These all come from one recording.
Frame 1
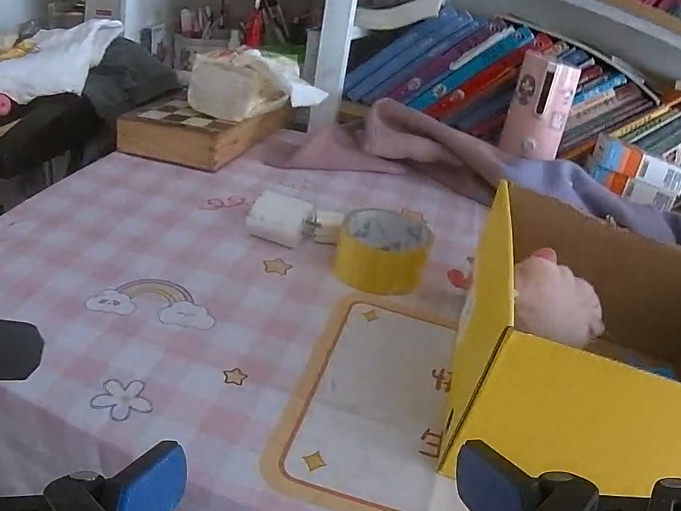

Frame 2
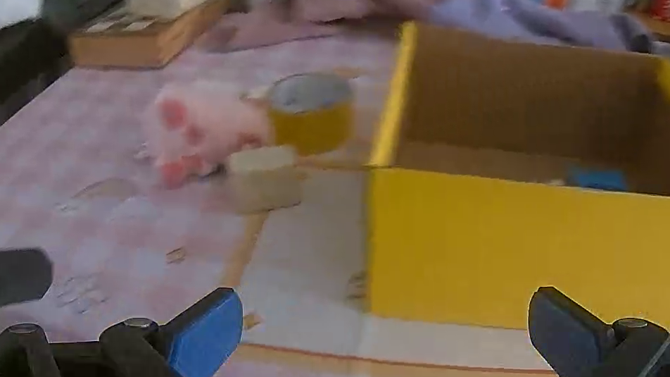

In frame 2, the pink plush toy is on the left.
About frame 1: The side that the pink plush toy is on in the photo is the right.
